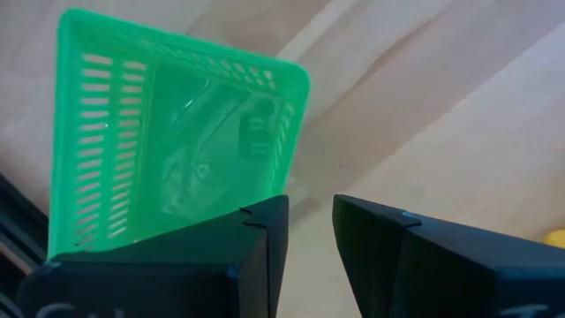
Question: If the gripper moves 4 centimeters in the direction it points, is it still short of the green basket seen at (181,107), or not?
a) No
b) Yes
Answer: b

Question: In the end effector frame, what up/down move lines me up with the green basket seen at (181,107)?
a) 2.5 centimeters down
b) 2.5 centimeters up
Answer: b

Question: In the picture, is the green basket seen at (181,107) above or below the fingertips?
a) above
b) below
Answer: a

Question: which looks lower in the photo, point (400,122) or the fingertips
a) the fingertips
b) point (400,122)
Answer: a

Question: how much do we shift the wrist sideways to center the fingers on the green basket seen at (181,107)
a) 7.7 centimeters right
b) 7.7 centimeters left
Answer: b

